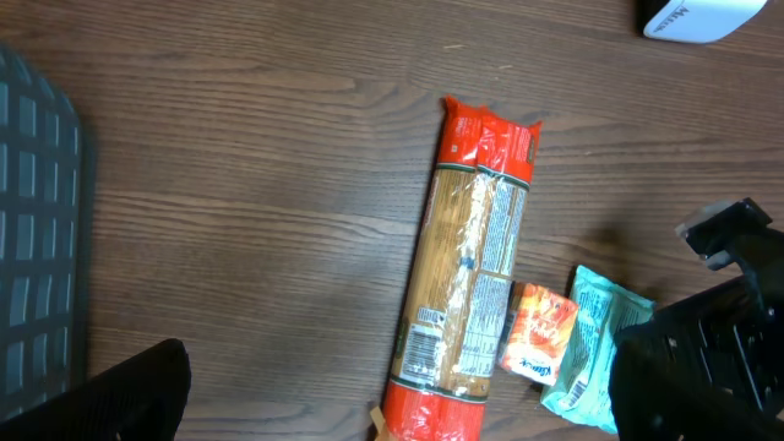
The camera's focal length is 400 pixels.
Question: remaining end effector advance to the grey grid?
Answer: 18.3 cm.

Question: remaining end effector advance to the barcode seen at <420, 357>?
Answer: 16.6 cm.

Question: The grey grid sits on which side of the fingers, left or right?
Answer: Going by the photo, left.

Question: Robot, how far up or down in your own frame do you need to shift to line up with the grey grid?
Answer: 1.9 cm up in the tool frame.

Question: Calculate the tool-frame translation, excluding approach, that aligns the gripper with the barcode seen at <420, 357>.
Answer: You'd move 2.1 cm right and 16.3 cm down.

